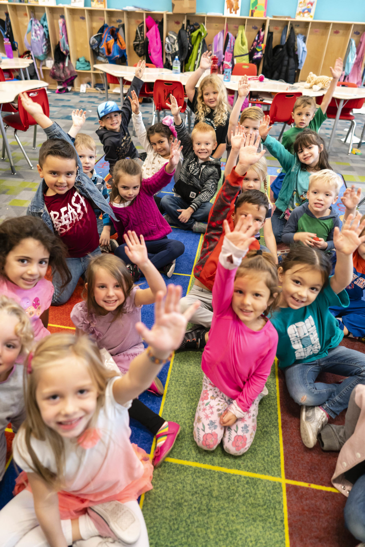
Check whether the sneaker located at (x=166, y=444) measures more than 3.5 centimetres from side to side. Yes.
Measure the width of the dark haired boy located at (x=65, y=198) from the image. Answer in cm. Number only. 30
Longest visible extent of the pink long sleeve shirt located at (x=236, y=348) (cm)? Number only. 47
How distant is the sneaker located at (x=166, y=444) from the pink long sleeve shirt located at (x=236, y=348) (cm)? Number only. 37
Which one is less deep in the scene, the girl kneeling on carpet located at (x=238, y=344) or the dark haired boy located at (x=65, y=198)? girl kneeling on carpet
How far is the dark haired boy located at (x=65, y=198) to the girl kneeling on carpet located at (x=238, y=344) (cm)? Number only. 96
